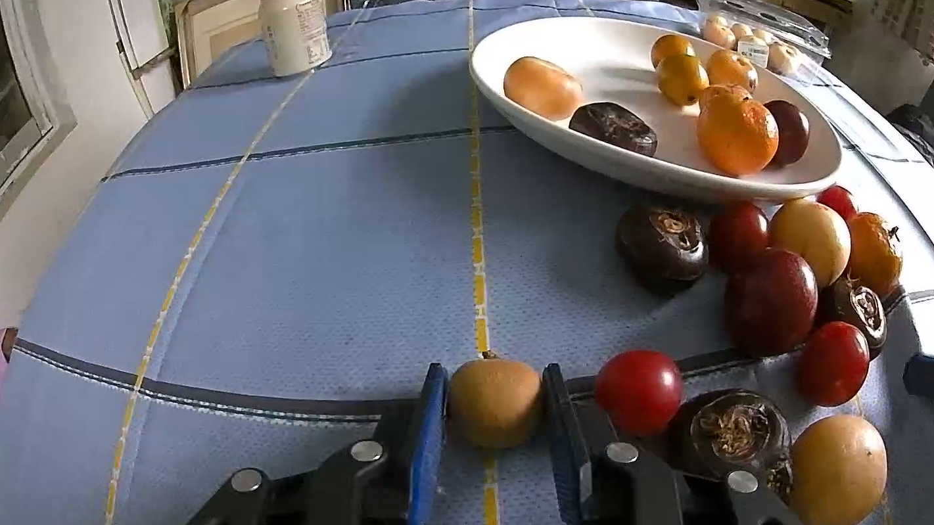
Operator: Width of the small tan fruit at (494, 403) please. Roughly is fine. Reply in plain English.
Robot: A grasp on the small tan fruit at (494, 403) requires a jaw opening of about 3 centimetres.
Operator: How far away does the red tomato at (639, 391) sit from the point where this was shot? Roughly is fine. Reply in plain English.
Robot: The camera is separated from the red tomato at (639, 391) by 11 centimetres.
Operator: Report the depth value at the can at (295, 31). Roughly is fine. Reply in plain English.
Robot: The camera is separated from the can at (295, 31) by 29 centimetres.
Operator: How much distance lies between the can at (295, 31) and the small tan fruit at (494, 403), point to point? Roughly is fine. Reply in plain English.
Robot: The can at (295, 31) and the small tan fruit at (494, 403) sit about 37 centimetres from each other.
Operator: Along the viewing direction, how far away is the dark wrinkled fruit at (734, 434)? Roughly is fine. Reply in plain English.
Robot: In camera coordinates, the dark wrinkled fruit at (734, 434) has a depth of 10 centimetres.
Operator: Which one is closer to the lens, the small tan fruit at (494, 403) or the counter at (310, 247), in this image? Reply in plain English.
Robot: Comparing the small tan fruit at (494, 403) with the counter at (310, 247), the nearer to the camera is the small tan fruit.
